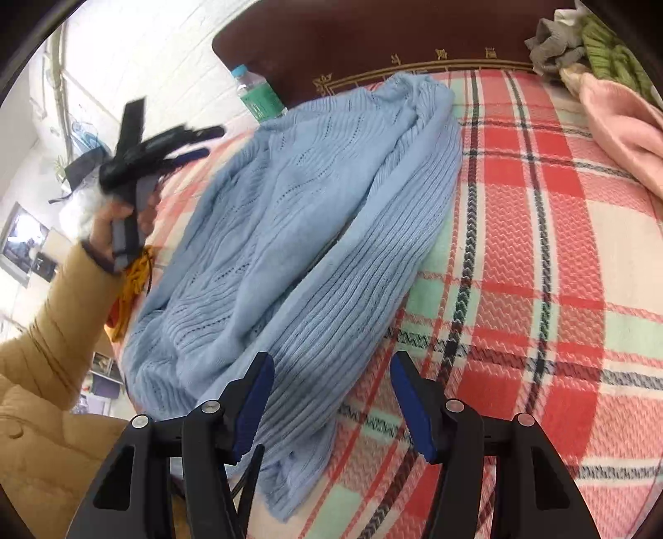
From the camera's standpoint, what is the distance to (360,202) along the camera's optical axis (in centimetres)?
16.7

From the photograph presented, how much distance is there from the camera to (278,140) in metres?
0.267

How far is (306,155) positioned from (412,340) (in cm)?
19.1

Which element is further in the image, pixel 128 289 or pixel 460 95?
pixel 128 289

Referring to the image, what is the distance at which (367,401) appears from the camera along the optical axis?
0.125 meters

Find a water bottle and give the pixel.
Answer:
(259, 97)

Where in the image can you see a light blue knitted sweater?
[311, 207]

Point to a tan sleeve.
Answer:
(54, 324)

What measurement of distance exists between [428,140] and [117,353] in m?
0.558

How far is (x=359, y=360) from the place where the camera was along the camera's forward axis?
12.7 centimetres

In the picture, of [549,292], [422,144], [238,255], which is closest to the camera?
[549,292]

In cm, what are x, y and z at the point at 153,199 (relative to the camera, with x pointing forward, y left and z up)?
(23.4, 21.0, 10.6)

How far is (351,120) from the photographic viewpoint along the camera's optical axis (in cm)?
21.5

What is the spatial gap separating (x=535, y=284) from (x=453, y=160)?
10.9 centimetres

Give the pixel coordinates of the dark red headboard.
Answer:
(373, 37)

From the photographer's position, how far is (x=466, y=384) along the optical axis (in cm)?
10.5

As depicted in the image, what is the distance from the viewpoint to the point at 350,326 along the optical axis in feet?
0.421

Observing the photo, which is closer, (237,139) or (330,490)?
(330,490)

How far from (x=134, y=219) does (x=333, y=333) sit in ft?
0.880

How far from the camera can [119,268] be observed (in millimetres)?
226

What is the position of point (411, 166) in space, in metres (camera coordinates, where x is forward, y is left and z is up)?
(0.155, -0.054, 0.084)

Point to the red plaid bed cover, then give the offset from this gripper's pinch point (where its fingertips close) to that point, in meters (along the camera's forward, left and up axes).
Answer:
[538, 248], offset (-0.018, -0.118, 0.060)
